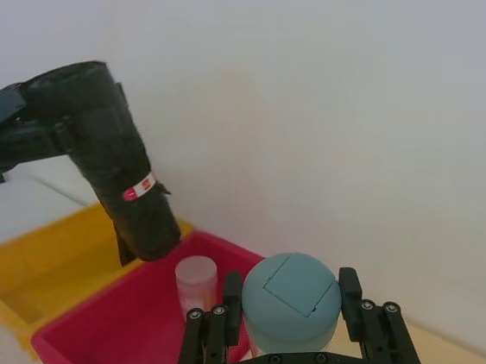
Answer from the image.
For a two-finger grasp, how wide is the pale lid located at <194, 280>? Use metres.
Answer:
0.048 m
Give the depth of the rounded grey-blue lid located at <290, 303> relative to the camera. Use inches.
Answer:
6.0 in
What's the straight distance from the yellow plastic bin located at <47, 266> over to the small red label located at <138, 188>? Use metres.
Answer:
0.353 m
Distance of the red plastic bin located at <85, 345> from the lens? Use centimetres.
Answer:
37.7 cm
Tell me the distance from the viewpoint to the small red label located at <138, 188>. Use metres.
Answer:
0.250 m
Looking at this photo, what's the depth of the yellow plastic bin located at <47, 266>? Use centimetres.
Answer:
49.3 cm
